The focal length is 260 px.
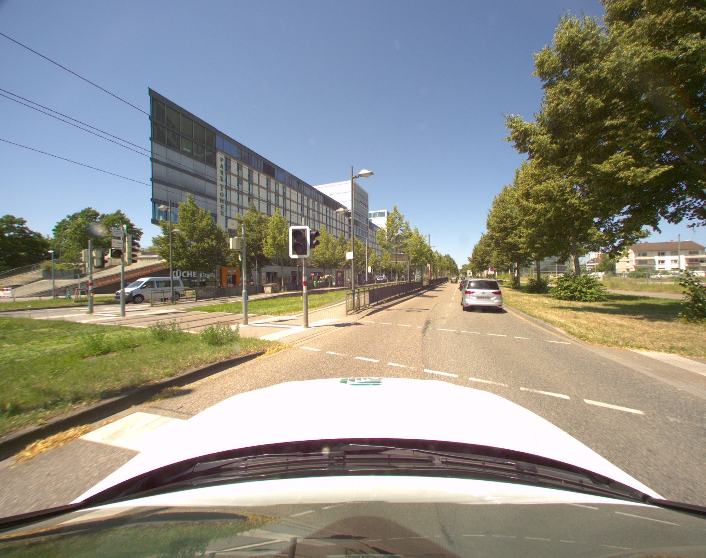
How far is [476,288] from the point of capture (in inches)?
474

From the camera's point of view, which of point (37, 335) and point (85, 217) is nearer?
point (37, 335)

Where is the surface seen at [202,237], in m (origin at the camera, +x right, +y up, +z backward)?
(-18.13, 4.60, -30.86)

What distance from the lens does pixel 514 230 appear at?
25279 mm

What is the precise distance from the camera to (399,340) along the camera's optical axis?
6879mm

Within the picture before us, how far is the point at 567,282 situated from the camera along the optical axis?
1797cm

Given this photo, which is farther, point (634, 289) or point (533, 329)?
point (634, 289)

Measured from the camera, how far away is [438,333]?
7.88 m

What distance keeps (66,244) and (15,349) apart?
67.7 meters

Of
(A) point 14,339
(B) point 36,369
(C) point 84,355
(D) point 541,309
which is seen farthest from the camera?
(D) point 541,309

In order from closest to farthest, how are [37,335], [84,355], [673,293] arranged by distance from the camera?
1. [84,355]
2. [37,335]
3. [673,293]

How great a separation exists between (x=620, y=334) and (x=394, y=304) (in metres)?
9.57

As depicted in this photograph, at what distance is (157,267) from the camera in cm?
3901

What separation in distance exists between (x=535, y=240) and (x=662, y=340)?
1754 cm

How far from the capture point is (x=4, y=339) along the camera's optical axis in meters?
7.17

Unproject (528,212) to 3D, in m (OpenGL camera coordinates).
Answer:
(13.52, 5.07, -20.95)

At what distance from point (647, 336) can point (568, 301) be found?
12.1 meters

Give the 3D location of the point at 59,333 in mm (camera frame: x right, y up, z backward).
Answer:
(-9191, -1693, -8131)

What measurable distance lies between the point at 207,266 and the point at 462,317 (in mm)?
31685

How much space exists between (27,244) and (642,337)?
78.6 m

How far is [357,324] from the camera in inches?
357

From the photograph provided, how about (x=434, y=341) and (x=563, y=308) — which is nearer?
(x=434, y=341)

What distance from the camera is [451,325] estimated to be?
9051 millimetres
